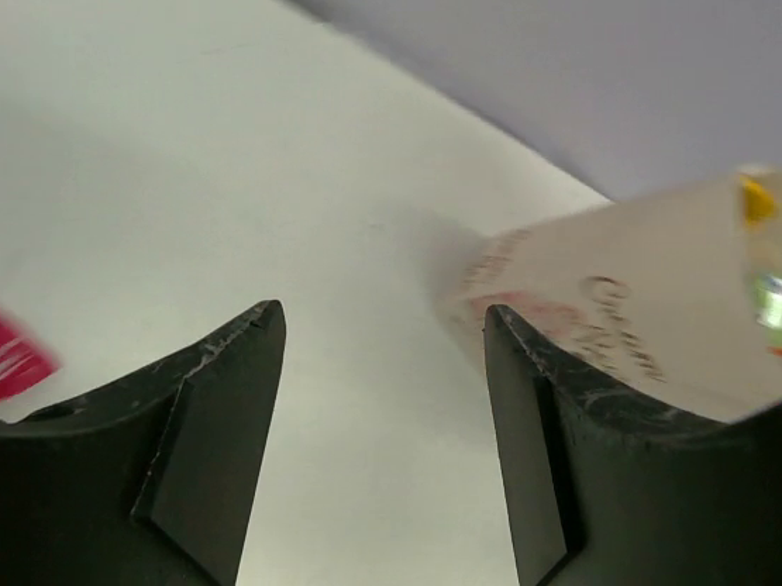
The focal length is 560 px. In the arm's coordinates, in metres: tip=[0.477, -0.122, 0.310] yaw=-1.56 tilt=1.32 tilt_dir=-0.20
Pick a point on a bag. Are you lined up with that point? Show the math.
Bag: pixel (640, 286)
Where the gripper would land if lowered straight down: (128, 400)
Gap right in the image ≈ 0.232 m
Gap up in the image ≈ 0.065 m
Image right, in the arm's axes = (cos(yaw), sin(yaw)) = (cos(-1.56), sin(-1.56)) = (0.011, -1.000)
Image up, in the arm's axes = (-sin(yaw), cos(yaw)) = (1.000, 0.011)
Move = gap right × image right + gap up × image up = 0.232 × (0.011, -1.000) + 0.065 × (1.000, 0.011) = (0.068, -0.231) m
Target = tip + move = (0.477, -0.122) + (0.068, -0.231) = (0.545, -0.353) m
Length of the move = √(0.068² + (-0.231)²) = 0.241 m
Lined up (within 0.02 m)? 0.241 ≥ 0.02, so no
